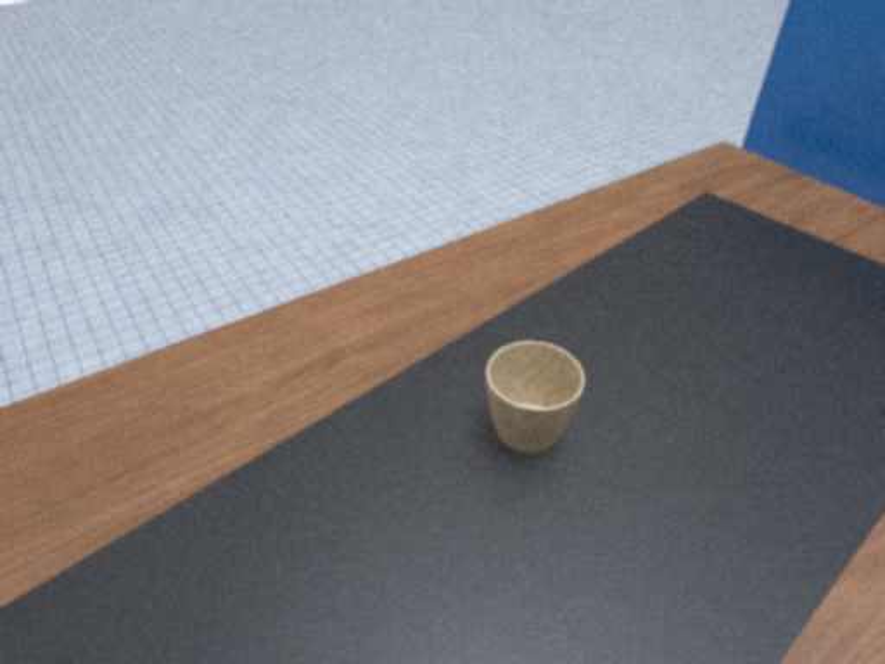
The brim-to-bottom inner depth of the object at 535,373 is 2 in.
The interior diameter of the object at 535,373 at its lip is 2 in.
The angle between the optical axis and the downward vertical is 49°.
